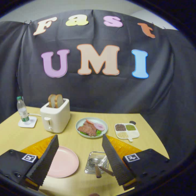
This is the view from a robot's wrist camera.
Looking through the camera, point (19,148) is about 24.4 centimeters away.
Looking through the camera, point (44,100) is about 75.3 centimeters away.
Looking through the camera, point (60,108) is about 44.2 centimeters away.
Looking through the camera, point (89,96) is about 74.2 centimeters away.
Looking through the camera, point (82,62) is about 63.8 centimeters away.
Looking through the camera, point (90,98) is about 75.0 centimeters away.
